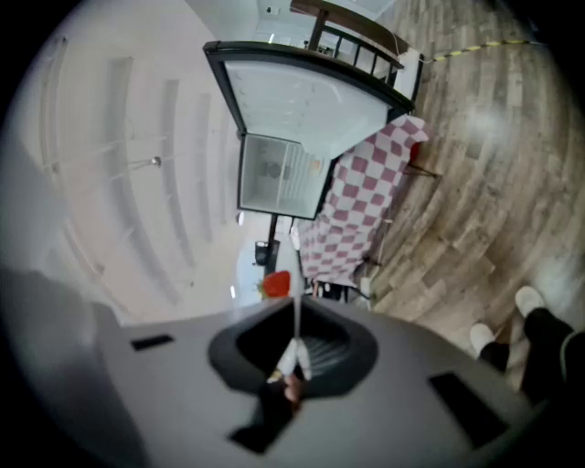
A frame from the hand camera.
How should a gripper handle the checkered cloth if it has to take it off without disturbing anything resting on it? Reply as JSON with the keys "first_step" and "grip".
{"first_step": "clear away anything resting on the cloth", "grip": "pinch an edge of the fabric and lift it slowly"}
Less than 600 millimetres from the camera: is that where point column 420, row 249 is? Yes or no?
No
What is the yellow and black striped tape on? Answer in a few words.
The wood-look floor
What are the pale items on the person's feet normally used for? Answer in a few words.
Protecting feet while walking
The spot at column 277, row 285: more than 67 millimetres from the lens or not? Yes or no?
Yes
